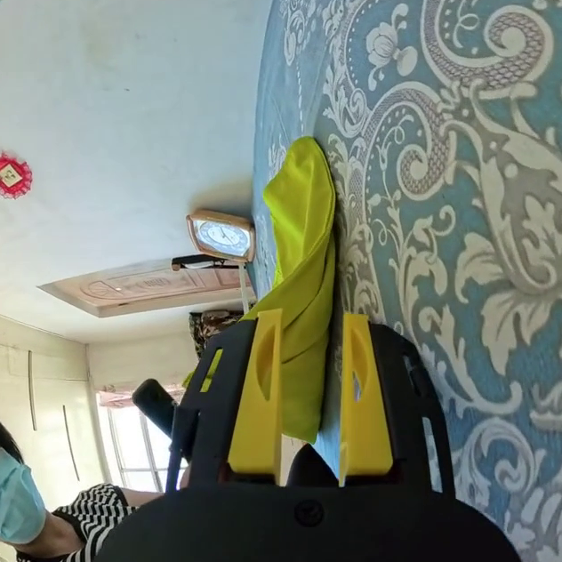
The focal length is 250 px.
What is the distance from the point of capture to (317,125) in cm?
22.1

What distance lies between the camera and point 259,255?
40.79 inches

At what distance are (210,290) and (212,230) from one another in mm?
1227

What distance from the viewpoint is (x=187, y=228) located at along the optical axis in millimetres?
1238

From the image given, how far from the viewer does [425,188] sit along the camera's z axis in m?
0.097

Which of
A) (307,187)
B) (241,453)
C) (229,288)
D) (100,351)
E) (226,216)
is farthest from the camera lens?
(100,351)

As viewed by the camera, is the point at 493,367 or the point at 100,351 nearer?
the point at 493,367

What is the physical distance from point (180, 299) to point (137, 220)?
134.7cm

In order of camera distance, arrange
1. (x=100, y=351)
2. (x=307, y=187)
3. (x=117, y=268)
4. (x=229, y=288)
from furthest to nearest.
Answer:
(x=100, y=351), (x=229, y=288), (x=117, y=268), (x=307, y=187)

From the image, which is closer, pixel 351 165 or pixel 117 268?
pixel 351 165

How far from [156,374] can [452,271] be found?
11.670ft

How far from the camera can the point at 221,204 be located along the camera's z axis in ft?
3.658

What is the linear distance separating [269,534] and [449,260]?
0.350 feet

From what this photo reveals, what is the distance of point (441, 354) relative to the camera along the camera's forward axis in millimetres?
90

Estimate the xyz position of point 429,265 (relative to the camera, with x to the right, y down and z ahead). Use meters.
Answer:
(0.065, -0.009, 0.099)

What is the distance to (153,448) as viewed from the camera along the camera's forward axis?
277.2 cm

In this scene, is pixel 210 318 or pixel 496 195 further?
pixel 210 318

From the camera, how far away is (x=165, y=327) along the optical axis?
9.597ft

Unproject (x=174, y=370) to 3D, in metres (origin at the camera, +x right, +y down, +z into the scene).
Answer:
(-1.417, 1.112, 2.976)

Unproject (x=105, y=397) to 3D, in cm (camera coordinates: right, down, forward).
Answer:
(-247.4, 147.1, 271.9)

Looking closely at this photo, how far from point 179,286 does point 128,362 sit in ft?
5.813

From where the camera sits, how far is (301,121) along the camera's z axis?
0.288 meters

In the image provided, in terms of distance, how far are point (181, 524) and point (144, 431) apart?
3964 millimetres
